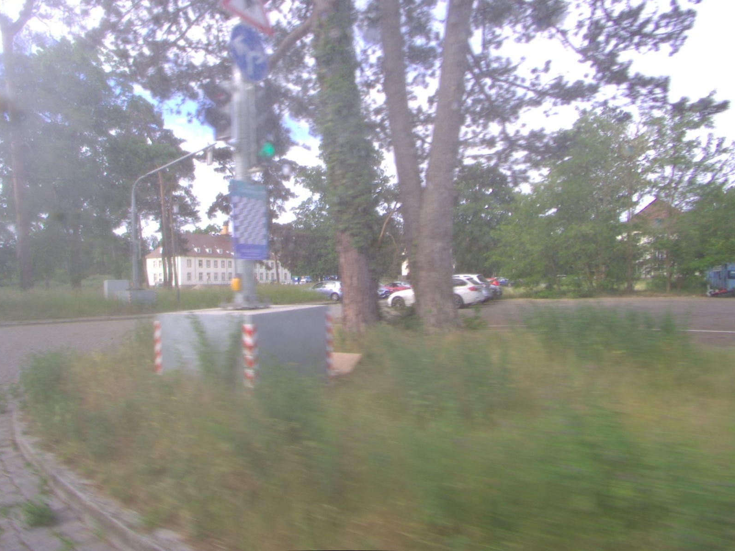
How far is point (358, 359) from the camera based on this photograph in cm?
630

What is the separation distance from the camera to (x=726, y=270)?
1022 inches

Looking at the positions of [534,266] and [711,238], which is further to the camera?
[534,266]

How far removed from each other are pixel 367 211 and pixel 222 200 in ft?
109

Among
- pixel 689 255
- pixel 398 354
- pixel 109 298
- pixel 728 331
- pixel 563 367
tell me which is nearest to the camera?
pixel 398 354

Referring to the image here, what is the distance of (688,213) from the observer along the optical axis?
23.3 meters

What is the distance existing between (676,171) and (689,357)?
25507mm

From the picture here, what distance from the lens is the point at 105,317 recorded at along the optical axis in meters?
19.4

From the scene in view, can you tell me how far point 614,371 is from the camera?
5073 millimetres

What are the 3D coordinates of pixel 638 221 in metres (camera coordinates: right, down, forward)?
(15.71, -3.02, 27.39)

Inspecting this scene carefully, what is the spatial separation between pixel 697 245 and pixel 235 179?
2294cm

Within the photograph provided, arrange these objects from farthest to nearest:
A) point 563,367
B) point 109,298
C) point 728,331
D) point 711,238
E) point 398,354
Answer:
1. point 711,238
2. point 109,298
3. point 728,331
4. point 563,367
5. point 398,354

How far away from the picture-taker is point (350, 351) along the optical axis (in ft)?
22.4

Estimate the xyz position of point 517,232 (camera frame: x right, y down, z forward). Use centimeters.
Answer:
(932, -257, 2883)

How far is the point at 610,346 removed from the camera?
6.00m

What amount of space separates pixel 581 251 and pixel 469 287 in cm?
781

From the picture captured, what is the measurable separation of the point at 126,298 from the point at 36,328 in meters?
6.29

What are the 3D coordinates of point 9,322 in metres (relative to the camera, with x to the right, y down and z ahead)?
(-14.80, 1.87, 17.72)

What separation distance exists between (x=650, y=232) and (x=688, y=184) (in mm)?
2715

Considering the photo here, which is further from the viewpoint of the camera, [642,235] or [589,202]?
[589,202]

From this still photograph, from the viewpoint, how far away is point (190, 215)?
235 ft

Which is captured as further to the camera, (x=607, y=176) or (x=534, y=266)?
(x=534, y=266)

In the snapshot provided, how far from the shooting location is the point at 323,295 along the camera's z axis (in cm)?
3194
